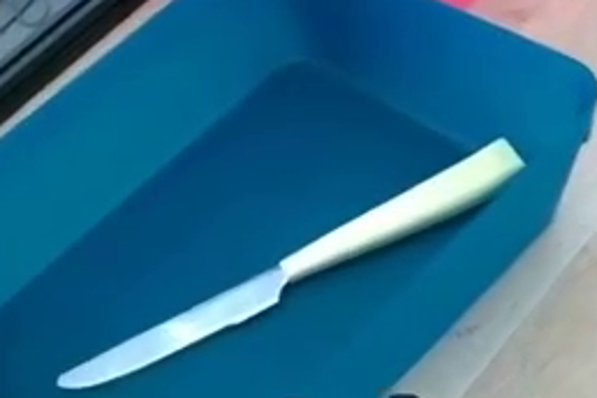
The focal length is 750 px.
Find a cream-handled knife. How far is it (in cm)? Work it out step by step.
Location: (459, 188)
Endpoints: (86, 388), (516, 156)
Span in the image = sqrt((516 - 86)^2 + (388 - 156)^2) = 489 px
Actual span ≈ 20.4 cm
Depth = focal length * actual span / span in the image = 750 * 20.4 / 489 = 31.3 cm
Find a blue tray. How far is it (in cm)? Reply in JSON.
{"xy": [308, 86], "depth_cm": 38.2}
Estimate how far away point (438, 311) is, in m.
0.28
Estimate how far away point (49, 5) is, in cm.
197.2
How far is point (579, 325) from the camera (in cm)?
28.5
